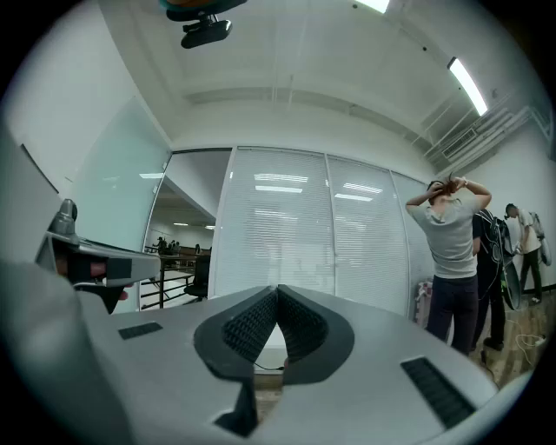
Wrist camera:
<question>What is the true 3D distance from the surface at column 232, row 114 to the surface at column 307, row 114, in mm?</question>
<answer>1207 mm.</answer>
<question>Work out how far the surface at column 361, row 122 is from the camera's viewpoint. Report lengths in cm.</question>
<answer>186.6 cm.</answer>
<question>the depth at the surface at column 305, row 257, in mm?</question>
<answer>1151 mm.</answer>
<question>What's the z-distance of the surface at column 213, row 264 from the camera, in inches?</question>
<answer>41.6 in.</answer>
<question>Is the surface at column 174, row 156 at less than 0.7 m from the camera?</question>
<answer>No.</answer>
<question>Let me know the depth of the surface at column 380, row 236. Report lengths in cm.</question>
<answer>126.5 cm.</answer>
